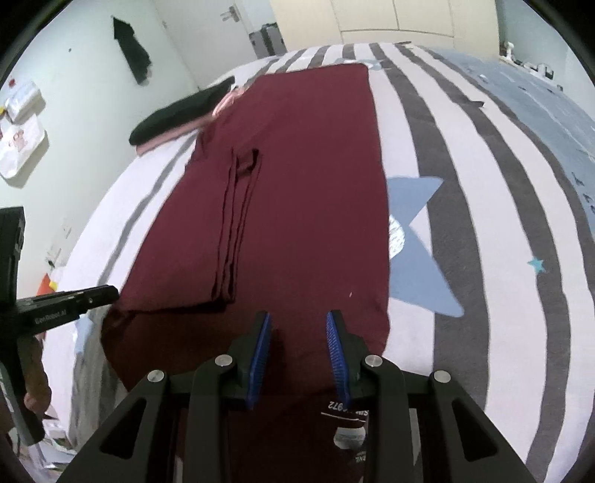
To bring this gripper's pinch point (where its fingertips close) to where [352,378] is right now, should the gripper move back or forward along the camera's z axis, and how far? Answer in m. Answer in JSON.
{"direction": "back", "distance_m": 0.057}

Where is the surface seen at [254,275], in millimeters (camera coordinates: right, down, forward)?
(-32, 12, 166)

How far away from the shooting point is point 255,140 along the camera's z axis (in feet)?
0.890

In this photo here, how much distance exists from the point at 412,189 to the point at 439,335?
0.122 m

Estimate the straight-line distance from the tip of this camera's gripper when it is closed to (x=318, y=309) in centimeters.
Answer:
1.6

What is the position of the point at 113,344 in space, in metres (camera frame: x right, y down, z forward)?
(-0.193, 0.090, 0.170)

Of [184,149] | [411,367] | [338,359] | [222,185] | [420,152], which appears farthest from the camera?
[184,149]

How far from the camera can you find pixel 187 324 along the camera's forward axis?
0.160 metres

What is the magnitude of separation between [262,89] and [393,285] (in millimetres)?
512

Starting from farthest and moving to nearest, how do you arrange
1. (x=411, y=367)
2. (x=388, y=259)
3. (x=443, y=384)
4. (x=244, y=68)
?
1. (x=244, y=68)
2. (x=388, y=259)
3. (x=411, y=367)
4. (x=443, y=384)

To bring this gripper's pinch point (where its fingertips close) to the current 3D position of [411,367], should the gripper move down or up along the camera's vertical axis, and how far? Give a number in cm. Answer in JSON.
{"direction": "down", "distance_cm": 2.6}

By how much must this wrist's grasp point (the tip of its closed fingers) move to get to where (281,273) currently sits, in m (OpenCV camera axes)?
(-0.013, -0.026, 0.032)

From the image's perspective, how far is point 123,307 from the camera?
18.9cm

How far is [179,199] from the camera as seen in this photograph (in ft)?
0.814

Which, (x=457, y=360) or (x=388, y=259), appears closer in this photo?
(x=457, y=360)

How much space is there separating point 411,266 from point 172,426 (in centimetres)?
15.6

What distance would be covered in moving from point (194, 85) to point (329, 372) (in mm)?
2871

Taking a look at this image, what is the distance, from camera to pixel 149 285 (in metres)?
0.194

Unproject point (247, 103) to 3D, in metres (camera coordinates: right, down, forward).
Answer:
(-0.104, -0.315, 0.381)

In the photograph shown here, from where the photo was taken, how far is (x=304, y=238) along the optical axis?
0.560 ft

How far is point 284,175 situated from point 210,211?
0.272 feet

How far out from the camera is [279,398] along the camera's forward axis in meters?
0.115

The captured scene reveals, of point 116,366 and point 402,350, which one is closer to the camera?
point 402,350

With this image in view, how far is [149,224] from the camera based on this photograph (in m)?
0.261

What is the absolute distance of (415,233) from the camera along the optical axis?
152mm

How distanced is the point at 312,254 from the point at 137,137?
23.44 inches
